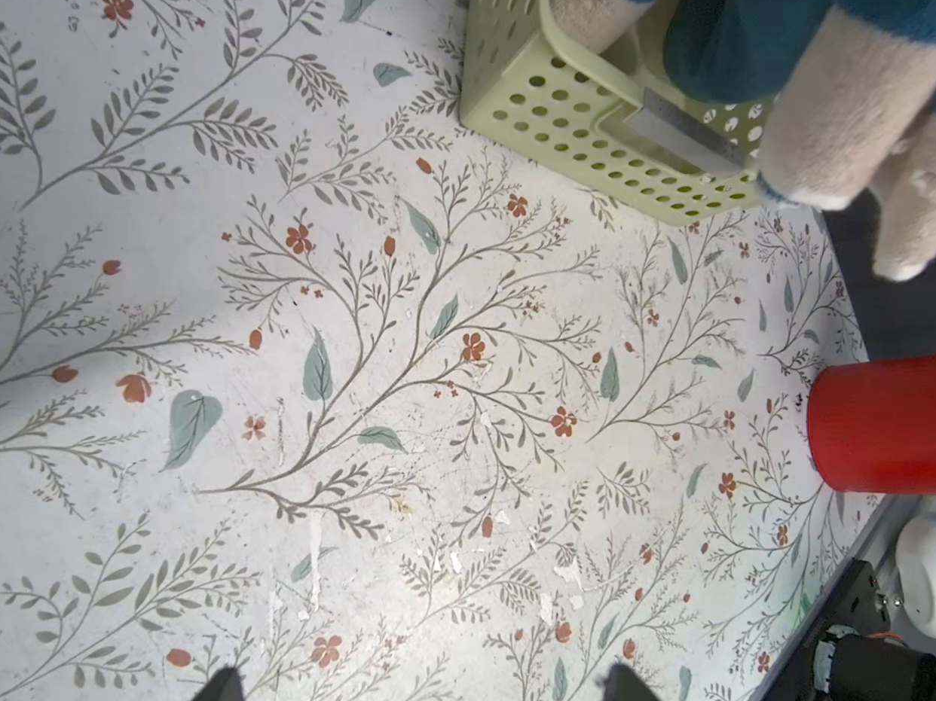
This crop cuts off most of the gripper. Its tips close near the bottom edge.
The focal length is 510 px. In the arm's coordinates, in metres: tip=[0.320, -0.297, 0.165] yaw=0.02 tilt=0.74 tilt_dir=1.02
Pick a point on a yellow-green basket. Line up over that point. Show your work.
Yellow-green basket: pixel (549, 96)
Going straight down, the gripper lands at: (268, 572)
Gap right in the image ~ 0.114 m
Gap up in the image ~ 0.212 m
Image right, in the arm's axes = (cos(yaw), sin(yaw)) = (cos(0.02), sin(0.02)) = (1.000, 0.020)
Image up, in the arm's axes = (-sin(yaw), cos(yaw)) = (-0.020, 1.000)
Move = gap right * image right + gap up * image up = 0.114 * (1.000, 0.020) + 0.212 * (-0.020, 1.000) = (0.110, 0.214) m
New position = tip + move = (0.320, -0.297) + (0.110, 0.214) = (0.430, -0.083) m
Length of the move = sqrt(0.110**2 + 0.214**2) = 0.241 m
Lined up already (within 0.02 m)? 0.241 >= 0.02, so no
